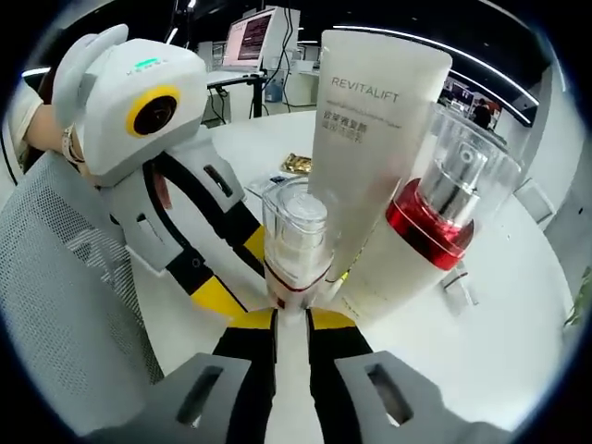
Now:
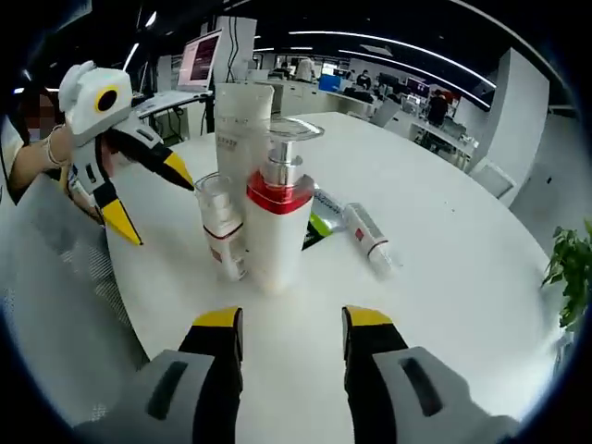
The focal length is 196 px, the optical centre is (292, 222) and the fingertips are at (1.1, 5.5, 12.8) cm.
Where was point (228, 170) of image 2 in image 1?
[338, 171]
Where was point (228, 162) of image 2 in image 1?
[341, 155]
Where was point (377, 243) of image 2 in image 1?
[460, 276]
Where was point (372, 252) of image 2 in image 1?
[453, 284]
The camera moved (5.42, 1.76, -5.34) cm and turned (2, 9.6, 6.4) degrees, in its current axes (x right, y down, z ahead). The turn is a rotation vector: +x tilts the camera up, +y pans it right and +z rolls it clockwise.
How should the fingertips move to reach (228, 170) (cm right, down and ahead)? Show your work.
In image 1: (338, 171)
Lens distortion: small
Corrected for the turn = (338, 171) rotated by (-2, -9.6, -6.4) degrees = (299, 176)
Shift in x = 299 - 228 = 71 px
Pixels from centre = 299 - 292 = 7 px
Depth = (focal length * move right - pixels from centre * move ahead) / shift = (196 * 5.42 - 7 * (-5.34)) / 71 = (1062.32 - (-37.38)) / 71 = 1099.7 / 71 = 15.5 cm
Right of the camera ~ -5.4 cm
Down from the camera ~ -4.4 cm
Offset = (right, down, depth) - fingertips = (-5.4, -4.4, 15.5) - (1.1, 5.5, 12.8) = (-6.5, -9.9, 2.7) cm
Between the fingers? no
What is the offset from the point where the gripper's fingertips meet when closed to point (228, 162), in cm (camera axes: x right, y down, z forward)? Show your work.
In image 1: (341, 155)
Lens distortion: too large to triangulate
Estimated depth ~ 14.3 cm
Right of the camera ~ -5.1 cm
Down from the camera ~ -4.7 cm
Offset = (right, down, depth) - fingertips = (-5.1, -4.7, 14.3) - (1.1, 5.5, 12.8) = (-6.2, -10.2, 1.5) cm
Between the fingers? no
